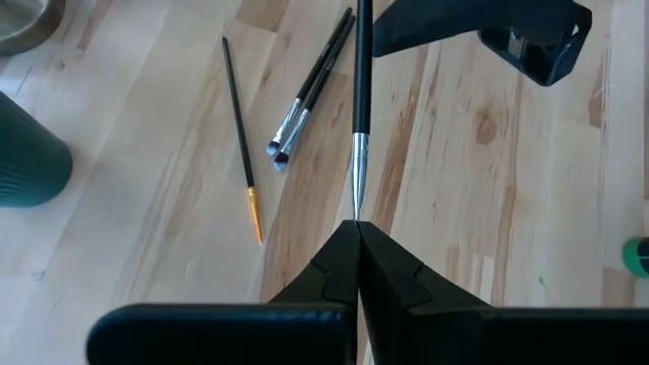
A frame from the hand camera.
Measured in 3D, the distance from the brush at pixel (360, 113) to the point at (618, 61) is 366 mm.
From where the picture was taken, the brush at pixel (360, 113) is about 113 mm away.
A straight line from the point at (80, 290) to the point at (189, 321) would be 240 mm long.
The point at (80, 290) sits 215 mm from the camera.
Comparing the point at (189, 321) with the point at (35, 212), the nearer to the camera is the point at (189, 321).
In this image, the depth of the point at (618, 61) is roughly 326 mm.
A straight line from the point at (35, 212) to the point at (211, 159) would be 121 mm long.
